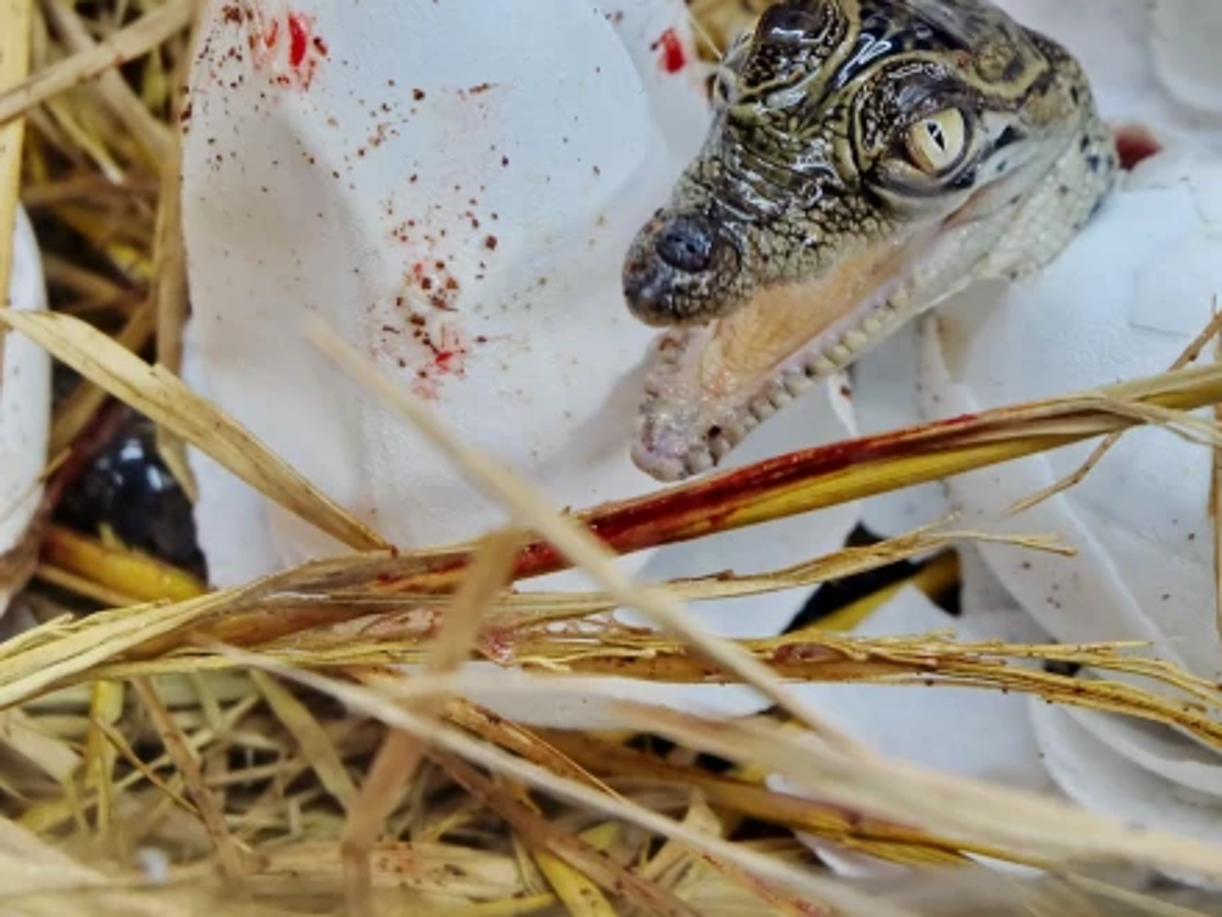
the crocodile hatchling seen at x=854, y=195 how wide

26 millimeters

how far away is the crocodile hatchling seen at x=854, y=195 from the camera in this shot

211 millimeters

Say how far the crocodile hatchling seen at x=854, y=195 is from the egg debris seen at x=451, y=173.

32 millimeters

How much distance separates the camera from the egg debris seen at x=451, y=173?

212 millimeters

